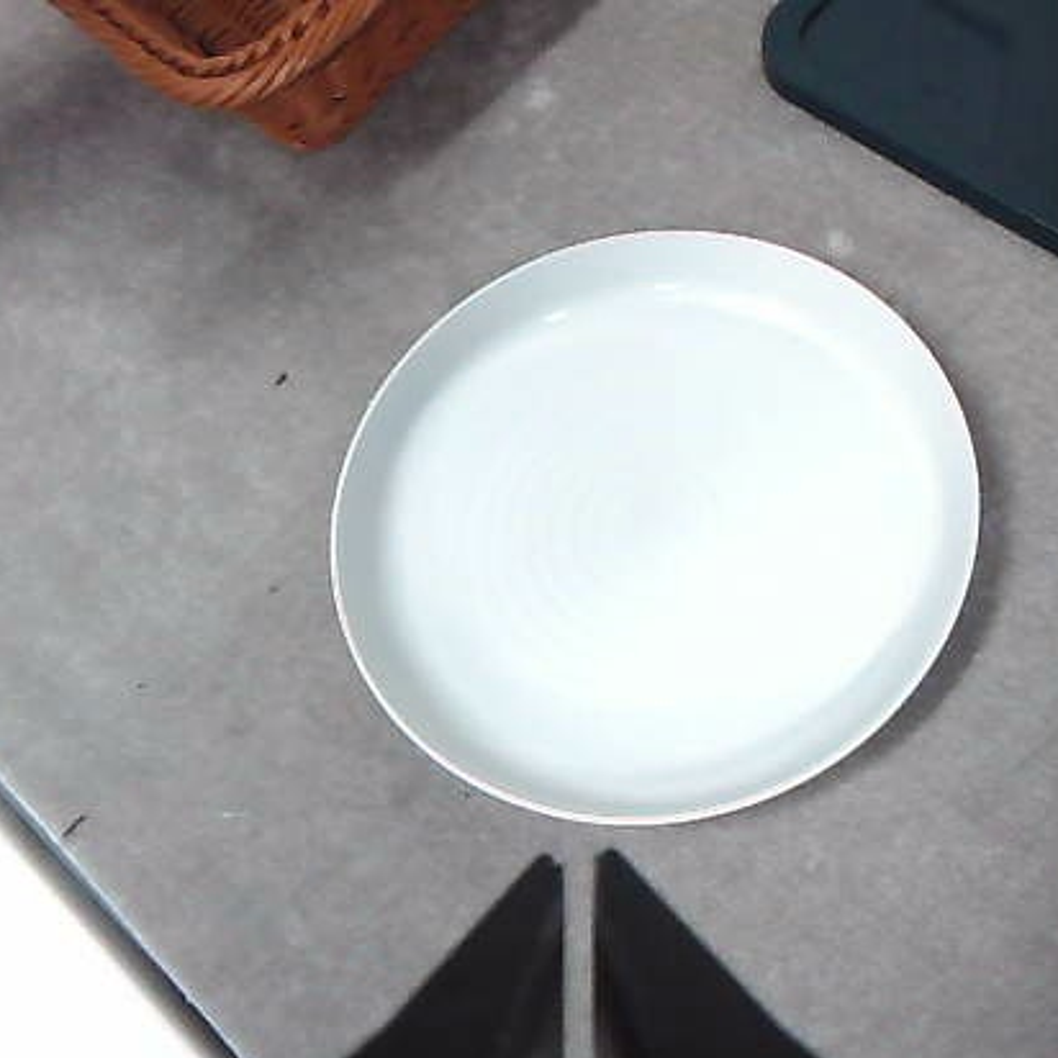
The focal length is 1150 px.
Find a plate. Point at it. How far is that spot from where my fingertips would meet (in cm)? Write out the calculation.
Where the fingertips would meet: at (581, 891), depth: about 12.3 cm
Plate: at (658, 520), depth: about 34.5 cm
Ahead = object depth - fingertip depth = 34.5 - 12.3 = 22.2 cm
Right of the fingertips: about 2.5 cm
Down from the fingertips: about -5.7 cm
Total distance = sqrt(ahead^2 + right^2 + down^2) = sqrt(22.2^2 + 2.5^2 + (-5.7)^2) = 23.1 cm
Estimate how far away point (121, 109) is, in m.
0.453
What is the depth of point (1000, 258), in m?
0.356
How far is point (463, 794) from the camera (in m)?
0.331
